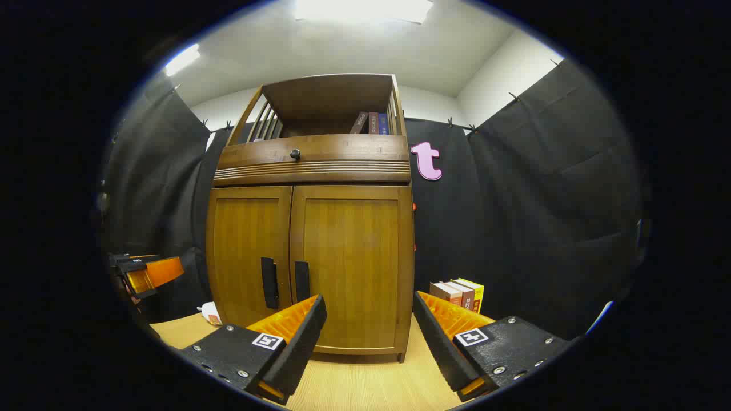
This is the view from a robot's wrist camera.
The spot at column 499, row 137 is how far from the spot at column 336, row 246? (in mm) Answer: 1186 mm
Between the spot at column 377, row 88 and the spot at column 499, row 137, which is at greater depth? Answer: The spot at column 499, row 137
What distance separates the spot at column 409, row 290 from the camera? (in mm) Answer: 370 mm
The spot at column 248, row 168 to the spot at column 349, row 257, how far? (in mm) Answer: 386 mm
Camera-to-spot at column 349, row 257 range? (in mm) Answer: 387 mm
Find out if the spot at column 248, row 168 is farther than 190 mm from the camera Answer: Yes
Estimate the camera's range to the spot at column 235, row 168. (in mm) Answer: 419 mm
